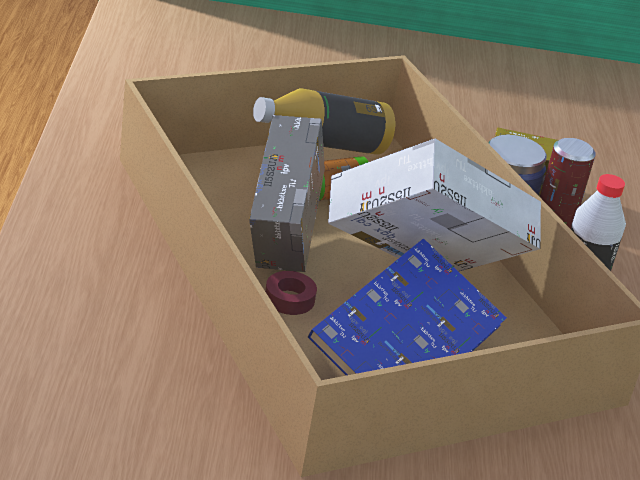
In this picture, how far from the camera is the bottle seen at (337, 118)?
5.5 ft

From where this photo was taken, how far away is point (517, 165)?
5.6 ft

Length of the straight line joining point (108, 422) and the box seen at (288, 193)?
1.2 ft

